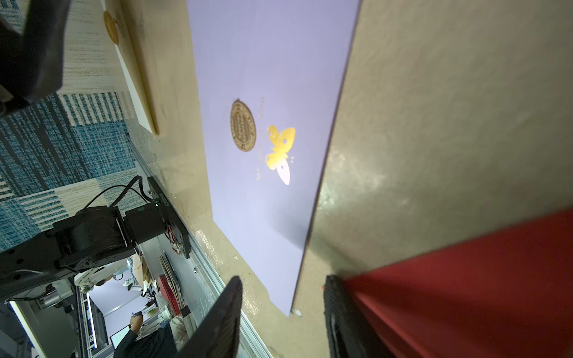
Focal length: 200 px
The gripper-frame vertical offset from the gripper line to the round gold seal located at 243,131 comes out to 2.3 inches up.
The planar move that aligns the end effector with the gold butterfly is 0.0 inches left and 2.4 inches up.
To line the gripper up with the purple envelope in its own frame, it must move 3.7 inches up.
Compared with the fingertips, the purple envelope sits off to the side by 0.2 inches left.
Measured sideways from the fingers, the position of the round gold seal located at 243,131 is 0.9 inches left.
The camera sees the round gold seal located at 243,131 at a depth of 4.5 inches.
The purple envelope is at a depth of 3.2 inches.
